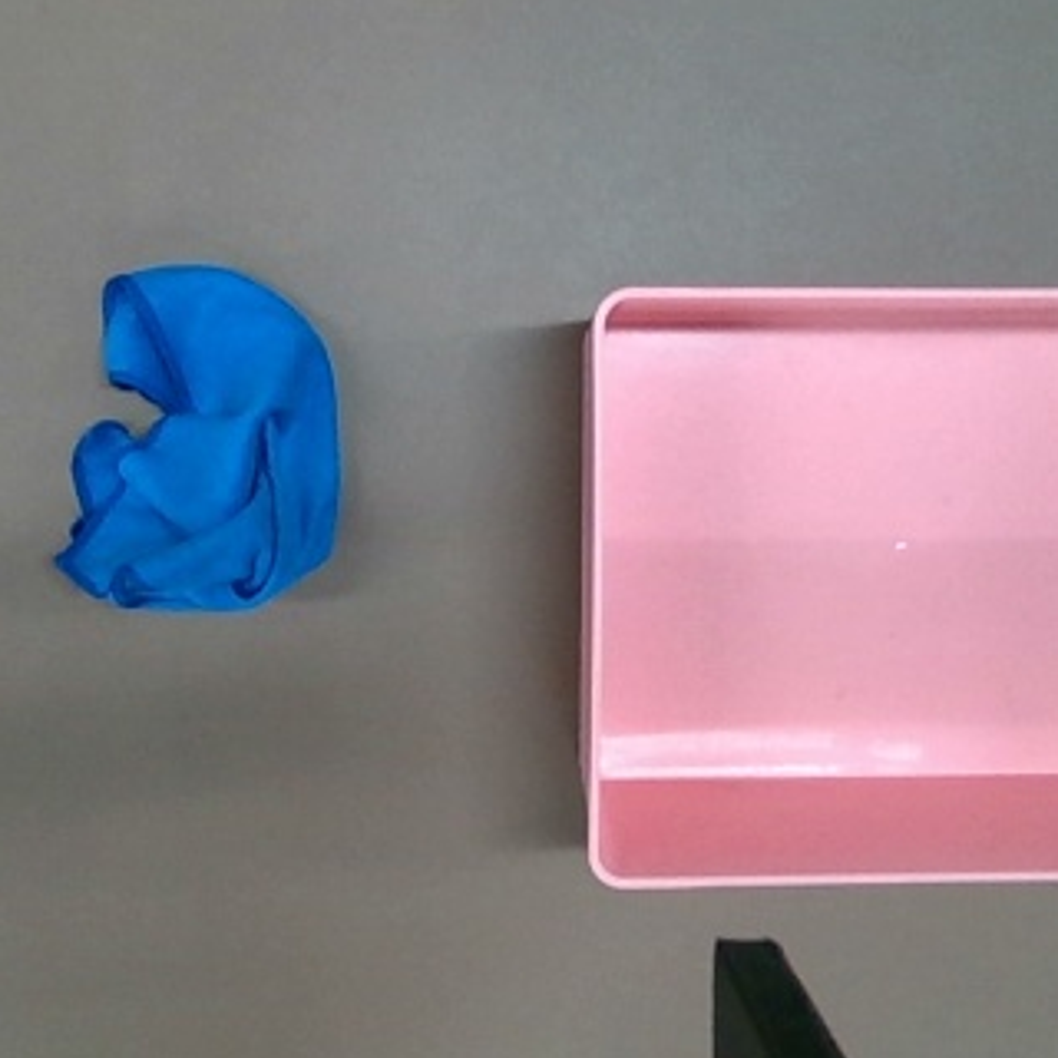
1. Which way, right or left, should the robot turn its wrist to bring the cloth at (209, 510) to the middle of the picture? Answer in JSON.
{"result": "left"}
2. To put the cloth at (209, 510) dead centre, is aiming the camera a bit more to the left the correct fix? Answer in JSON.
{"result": "yes"}
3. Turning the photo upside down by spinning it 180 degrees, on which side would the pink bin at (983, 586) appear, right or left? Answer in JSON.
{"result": "left"}
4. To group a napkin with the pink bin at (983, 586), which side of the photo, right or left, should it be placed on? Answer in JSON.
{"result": "right"}
